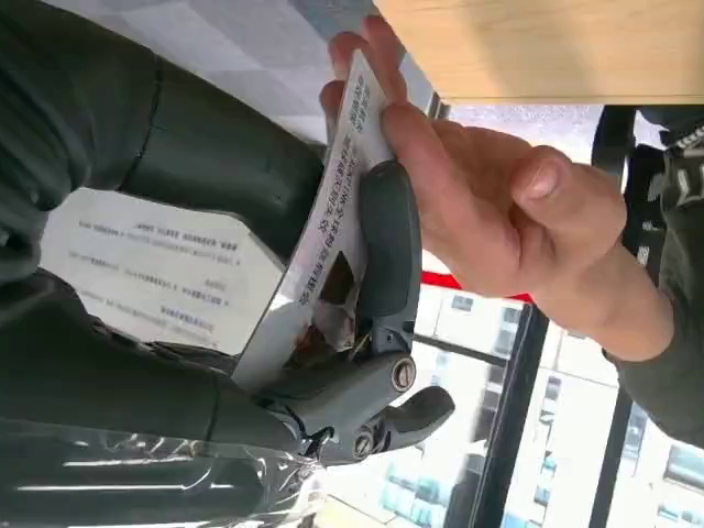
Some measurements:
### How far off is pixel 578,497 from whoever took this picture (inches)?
112.4 in.

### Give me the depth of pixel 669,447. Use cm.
270.6 cm.

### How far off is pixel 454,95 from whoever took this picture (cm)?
56.7 cm.

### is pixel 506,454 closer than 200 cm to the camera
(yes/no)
No.

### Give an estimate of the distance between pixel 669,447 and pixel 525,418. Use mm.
821 mm.

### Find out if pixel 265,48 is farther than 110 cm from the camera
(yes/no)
Yes.

